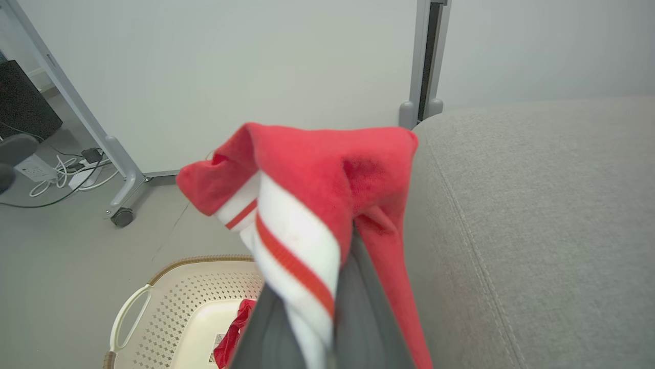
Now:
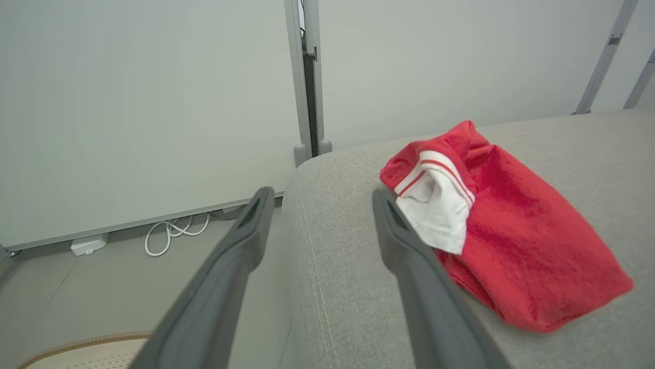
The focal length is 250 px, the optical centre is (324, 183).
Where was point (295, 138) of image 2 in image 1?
[403, 95]
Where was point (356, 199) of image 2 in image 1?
[511, 160]
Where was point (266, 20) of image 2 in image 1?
out of view
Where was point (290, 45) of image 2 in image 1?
out of view
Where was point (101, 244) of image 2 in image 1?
hidden
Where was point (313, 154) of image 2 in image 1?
[419, 113]
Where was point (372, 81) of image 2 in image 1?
[508, 32]
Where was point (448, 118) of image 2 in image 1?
[592, 84]
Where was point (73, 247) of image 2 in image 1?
hidden
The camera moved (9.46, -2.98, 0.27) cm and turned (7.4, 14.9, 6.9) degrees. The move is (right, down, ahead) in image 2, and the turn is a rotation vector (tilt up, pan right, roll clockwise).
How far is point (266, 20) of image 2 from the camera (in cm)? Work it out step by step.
In image 1: out of view, so can't triangulate
Estimated depth ~ 56.4 cm
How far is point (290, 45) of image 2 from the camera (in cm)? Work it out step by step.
In image 1: out of view, so can't triangulate
Estimated depth ~ 60.4 cm
